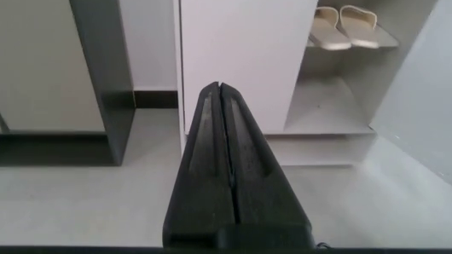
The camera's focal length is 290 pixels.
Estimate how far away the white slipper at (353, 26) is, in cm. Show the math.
Real size ≈ 8.4 cm
Edge pixels: (339, 26), (375, 26)
Apparent size = 375 - 339 = 36 px
Distance from the camera = focal length · real size / apparent size = 290 · 8.4 / 36 = 67.7 cm
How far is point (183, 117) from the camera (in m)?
0.664
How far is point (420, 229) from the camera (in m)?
0.692
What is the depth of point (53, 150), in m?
0.782
